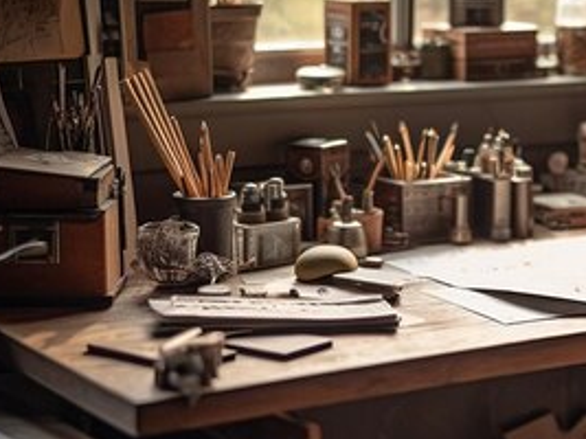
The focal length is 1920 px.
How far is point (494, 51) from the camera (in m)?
4.02
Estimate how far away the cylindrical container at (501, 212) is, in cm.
370.5
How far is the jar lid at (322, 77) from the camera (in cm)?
378.3
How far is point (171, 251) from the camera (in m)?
3.23
